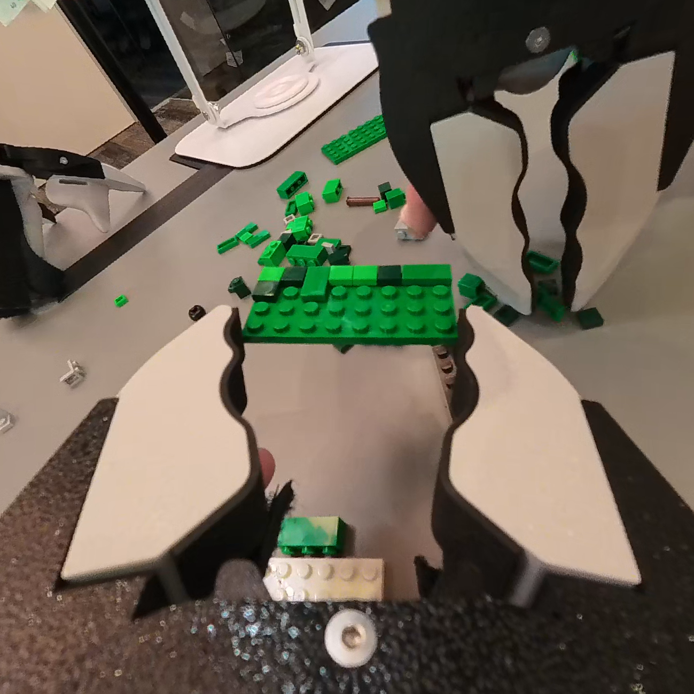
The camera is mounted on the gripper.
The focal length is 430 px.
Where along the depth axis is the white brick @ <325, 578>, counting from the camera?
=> 148 mm.
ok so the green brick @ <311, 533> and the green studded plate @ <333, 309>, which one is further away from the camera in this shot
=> The green brick.
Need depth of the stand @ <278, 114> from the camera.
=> Roughly 426 mm.
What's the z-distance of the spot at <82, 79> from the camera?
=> I'd say 3073 mm.
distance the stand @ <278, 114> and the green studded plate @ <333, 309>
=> About 374 mm apart.
